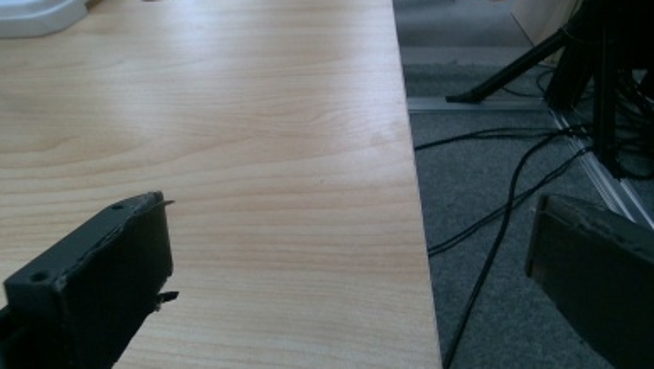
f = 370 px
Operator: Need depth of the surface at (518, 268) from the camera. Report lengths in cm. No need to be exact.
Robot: 86 centimeters
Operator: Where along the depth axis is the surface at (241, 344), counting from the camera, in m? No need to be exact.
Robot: 0.12 meters
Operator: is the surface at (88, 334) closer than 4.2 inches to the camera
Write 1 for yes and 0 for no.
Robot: 1
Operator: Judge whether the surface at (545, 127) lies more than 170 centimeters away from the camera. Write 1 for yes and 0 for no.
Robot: 0
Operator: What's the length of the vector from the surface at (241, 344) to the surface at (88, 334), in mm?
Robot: 71 millimeters
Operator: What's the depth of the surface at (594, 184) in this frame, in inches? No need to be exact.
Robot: 40 inches
